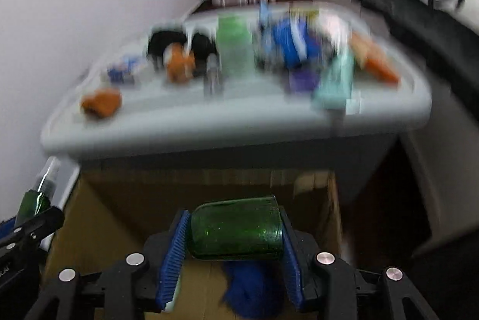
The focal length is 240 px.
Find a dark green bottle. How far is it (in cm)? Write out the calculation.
Position in the image: (232, 229)
Edge pixels: (189, 229), (281, 227)
Apparent size = sqrt((281 - 189)^2 + (229 - 227)^2) = 92 px
Actual size: about 4.1 cm
Distance from the camera = focal length * actual size / apparent size = 240 * 4.1 / 92 = 10.7 cm
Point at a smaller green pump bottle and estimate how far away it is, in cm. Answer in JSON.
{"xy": [37, 198], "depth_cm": 13.7}
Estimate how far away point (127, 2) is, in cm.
84.1
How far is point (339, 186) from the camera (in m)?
0.401
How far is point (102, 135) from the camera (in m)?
0.281
